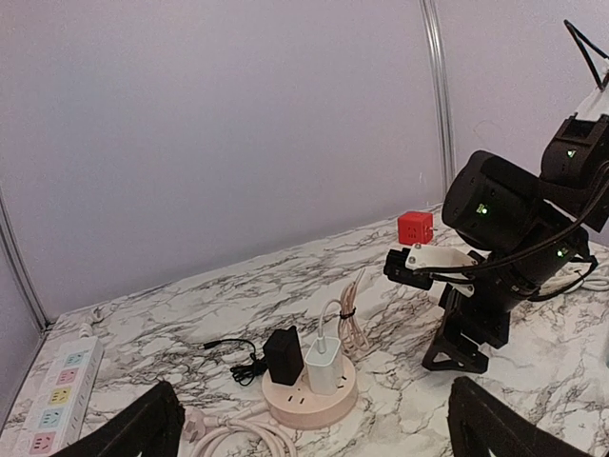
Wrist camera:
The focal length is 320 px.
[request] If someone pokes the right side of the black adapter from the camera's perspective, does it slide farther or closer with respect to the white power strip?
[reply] closer
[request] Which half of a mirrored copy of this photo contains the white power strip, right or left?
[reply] right
